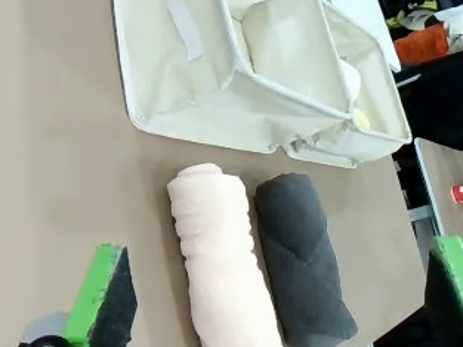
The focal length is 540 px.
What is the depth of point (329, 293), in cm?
57.6
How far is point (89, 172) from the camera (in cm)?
43.7
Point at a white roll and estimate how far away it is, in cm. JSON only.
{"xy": [232, 307], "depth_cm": 44.7}
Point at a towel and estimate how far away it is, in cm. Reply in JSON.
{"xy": [318, 322], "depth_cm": 55.8}
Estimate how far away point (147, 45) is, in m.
0.524
